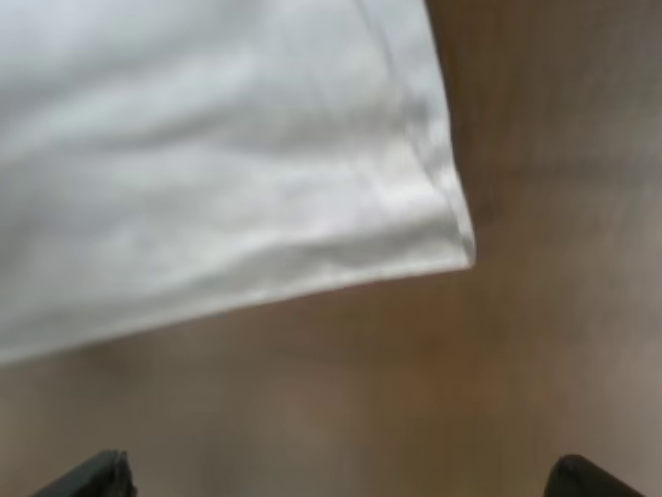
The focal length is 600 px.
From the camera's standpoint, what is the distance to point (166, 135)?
0.181 meters

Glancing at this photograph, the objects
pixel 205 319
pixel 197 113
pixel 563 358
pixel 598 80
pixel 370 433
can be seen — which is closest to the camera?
pixel 598 80

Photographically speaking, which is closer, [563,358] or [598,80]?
[598,80]

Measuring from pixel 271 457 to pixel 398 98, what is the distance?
201mm

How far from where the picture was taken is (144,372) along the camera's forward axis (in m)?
0.264

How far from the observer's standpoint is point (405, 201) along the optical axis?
0.181 meters

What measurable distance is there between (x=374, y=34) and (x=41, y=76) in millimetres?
99

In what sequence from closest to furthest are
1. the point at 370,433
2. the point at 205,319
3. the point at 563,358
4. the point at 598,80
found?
the point at 598,80 → the point at 563,358 → the point at 205,319 → the point at 370,433

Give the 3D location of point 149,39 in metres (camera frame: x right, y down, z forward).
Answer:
(-0.049, -0.056, 0.162)

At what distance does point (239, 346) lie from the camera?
0.240 meters

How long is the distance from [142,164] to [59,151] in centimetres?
2.8

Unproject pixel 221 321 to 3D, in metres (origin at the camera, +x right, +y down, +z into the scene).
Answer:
(-0.042, 0.028, 0.232)

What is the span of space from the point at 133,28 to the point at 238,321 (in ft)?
0.368

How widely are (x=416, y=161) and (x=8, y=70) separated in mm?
122

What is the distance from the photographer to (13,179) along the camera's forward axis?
0.668 ft

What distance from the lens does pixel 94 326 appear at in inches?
9.76

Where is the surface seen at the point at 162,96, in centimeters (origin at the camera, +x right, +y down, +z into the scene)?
(-4.8, -4.3, 17.3)

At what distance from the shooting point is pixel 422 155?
6.71 inches

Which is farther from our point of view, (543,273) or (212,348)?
(212,348)

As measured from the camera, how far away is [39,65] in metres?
0.174

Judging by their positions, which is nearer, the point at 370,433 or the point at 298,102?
the point at 298,102

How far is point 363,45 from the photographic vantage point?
0.503 feet

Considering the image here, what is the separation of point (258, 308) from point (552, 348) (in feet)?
0.354
